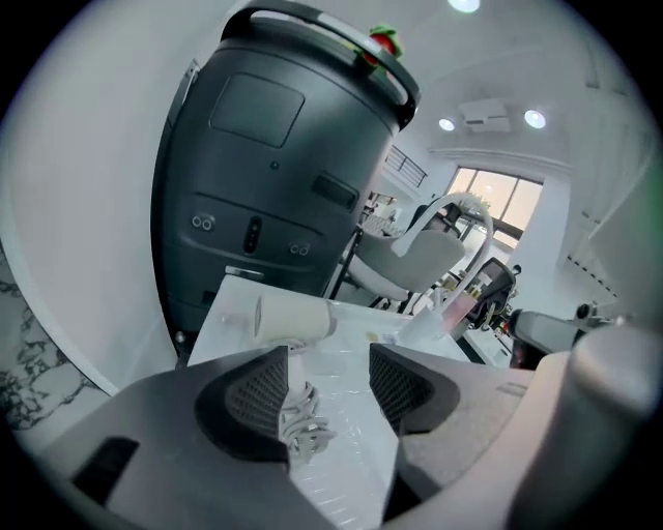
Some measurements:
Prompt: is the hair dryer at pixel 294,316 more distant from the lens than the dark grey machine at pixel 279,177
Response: No.

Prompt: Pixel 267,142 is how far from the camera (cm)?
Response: 24.3

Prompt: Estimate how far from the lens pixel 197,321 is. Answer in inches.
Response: 15.3

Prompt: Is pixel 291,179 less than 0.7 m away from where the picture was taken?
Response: Yes.

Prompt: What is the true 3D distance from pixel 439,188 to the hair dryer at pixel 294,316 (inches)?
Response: 286.4

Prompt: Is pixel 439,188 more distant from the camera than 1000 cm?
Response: No.

